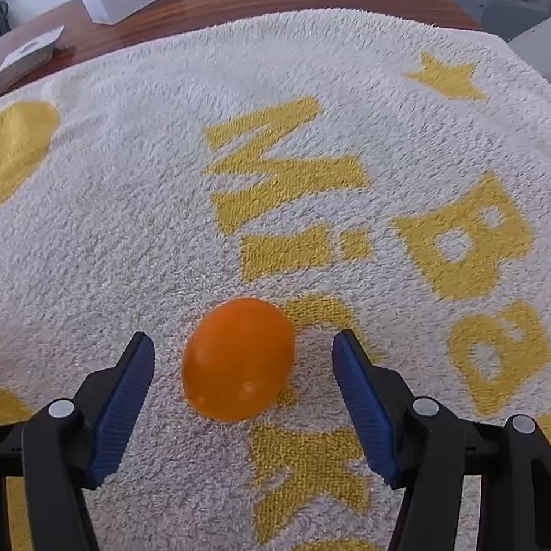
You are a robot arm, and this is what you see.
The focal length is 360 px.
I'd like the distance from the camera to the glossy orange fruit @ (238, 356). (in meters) Approximately 0.104 meters
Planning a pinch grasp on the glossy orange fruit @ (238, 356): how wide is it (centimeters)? Approximately 3.4 centimeters
